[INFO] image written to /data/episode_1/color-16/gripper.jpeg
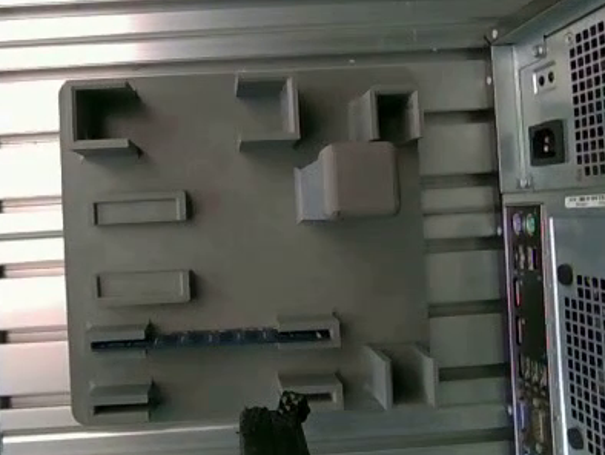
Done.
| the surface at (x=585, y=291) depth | 0.308m |
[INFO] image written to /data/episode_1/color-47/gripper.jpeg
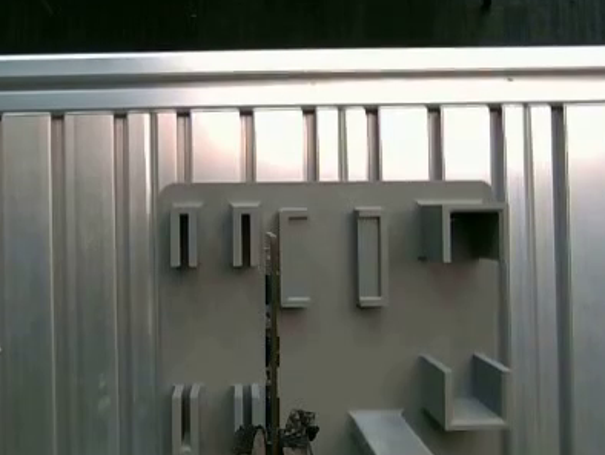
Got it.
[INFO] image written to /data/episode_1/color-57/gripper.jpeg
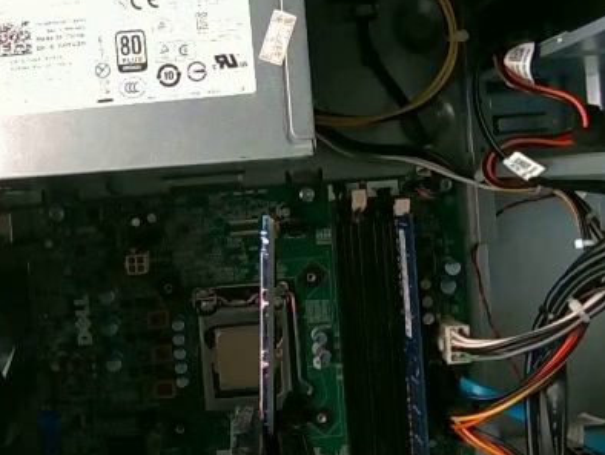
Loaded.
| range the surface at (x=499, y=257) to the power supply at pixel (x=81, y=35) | 0.260m |
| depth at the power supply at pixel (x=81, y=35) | 0.168m |
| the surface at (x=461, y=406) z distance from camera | 0.311m |
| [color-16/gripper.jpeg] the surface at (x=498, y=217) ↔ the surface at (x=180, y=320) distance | 0.207m |
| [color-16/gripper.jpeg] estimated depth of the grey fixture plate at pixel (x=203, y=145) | 0.363m |
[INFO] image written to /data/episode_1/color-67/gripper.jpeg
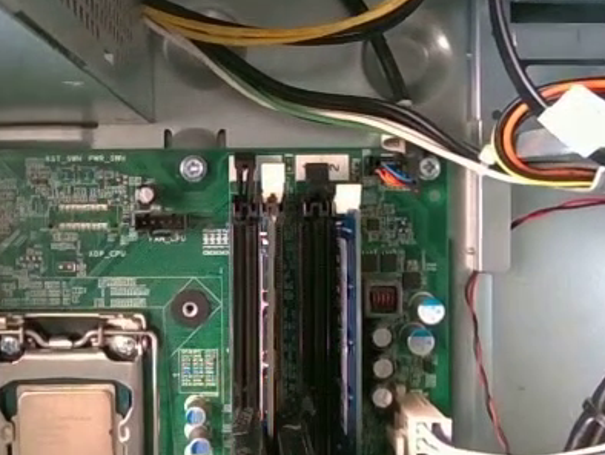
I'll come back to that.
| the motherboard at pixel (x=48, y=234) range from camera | 0.181m |
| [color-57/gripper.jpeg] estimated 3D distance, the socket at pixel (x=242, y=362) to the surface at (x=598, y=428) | 0.205m |
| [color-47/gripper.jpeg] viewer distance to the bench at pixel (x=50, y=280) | 0.366m |
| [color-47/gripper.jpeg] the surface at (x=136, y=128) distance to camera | 0.370m |
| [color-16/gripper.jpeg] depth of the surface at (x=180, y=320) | 0.363m |
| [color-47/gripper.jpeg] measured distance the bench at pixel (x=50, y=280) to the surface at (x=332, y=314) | 0.176m |
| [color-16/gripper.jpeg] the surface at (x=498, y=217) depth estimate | 0.396m |
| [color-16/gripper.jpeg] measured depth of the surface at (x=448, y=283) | 0.392m |
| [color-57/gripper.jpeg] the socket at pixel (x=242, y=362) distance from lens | 0.316m |
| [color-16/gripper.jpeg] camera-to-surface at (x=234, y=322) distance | 0.368m |
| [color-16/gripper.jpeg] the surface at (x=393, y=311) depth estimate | 0.382m |
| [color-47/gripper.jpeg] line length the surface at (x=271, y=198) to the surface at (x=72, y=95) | 0.139m |
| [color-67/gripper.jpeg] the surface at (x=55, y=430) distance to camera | 0.178m |
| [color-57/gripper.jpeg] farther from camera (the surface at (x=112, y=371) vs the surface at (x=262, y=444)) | the surface at (x=112, y=371) |
